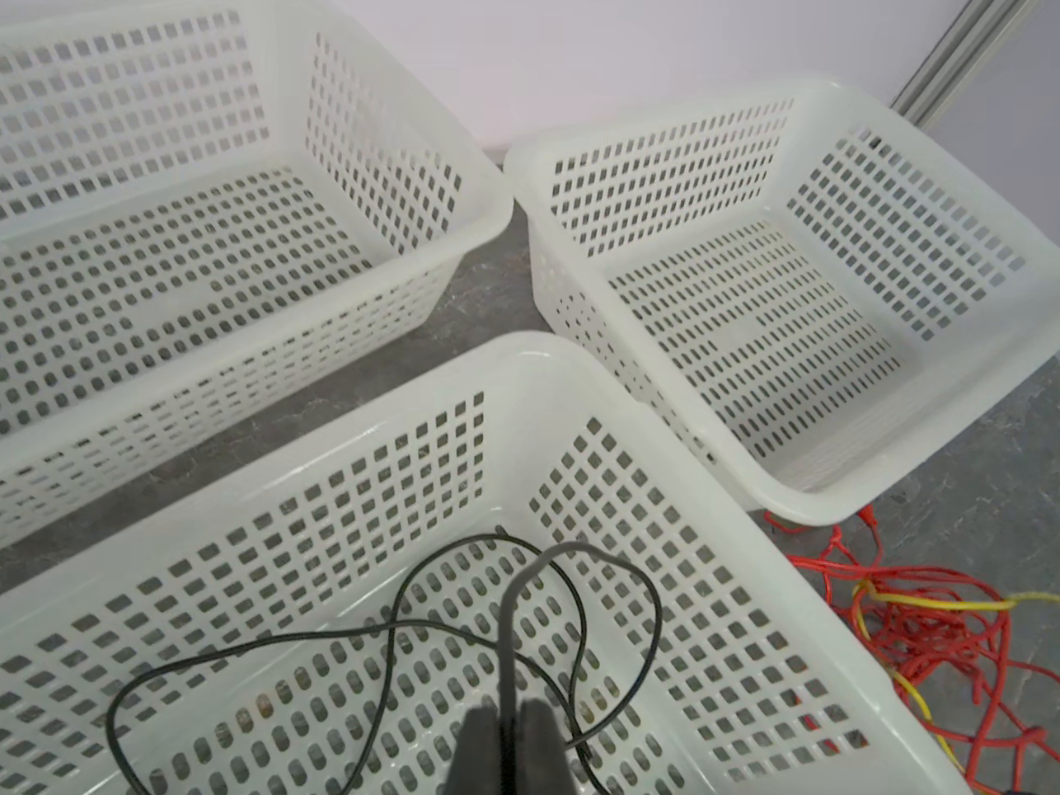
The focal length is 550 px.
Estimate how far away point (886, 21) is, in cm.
54.7
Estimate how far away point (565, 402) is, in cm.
26.8
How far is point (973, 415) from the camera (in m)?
0.29
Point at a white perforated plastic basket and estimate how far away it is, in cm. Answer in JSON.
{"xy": [801, 282], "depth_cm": 47.6}
